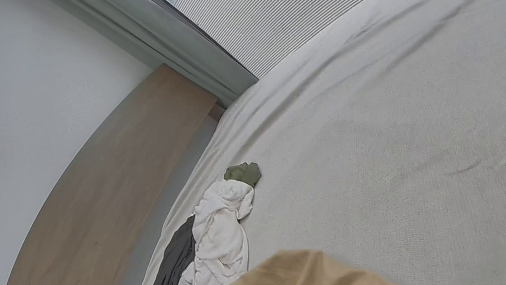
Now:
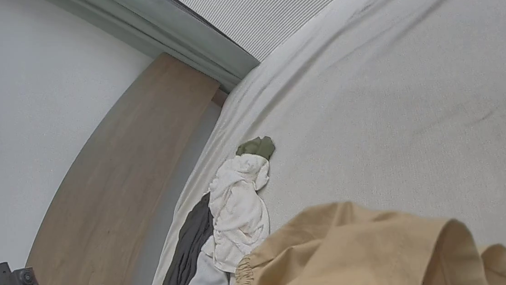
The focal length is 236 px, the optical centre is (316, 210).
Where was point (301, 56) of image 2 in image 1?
[296, 79]
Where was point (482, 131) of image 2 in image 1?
[465, 183]
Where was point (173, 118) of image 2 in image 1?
[167, 131]
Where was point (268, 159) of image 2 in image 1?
[253, 186]
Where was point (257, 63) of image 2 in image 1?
[255, 80]
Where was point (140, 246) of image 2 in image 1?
[127, 259]
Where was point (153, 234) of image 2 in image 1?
[140, 248]
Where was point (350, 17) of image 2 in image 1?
[345, 41]
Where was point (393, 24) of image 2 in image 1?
[386, 53]
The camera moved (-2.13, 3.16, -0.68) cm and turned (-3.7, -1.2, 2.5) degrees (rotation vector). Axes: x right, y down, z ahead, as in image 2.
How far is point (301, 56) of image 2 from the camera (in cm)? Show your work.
Match in image 1: (296, 79)
Lens distortion: too large to triangulate
Depth by eye: about 65.1 cm
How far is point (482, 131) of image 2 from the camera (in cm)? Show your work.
Match in image 1: (465, 183)
Lens distortion: too large to triangulate
Depth by eye: about 18.1 cm
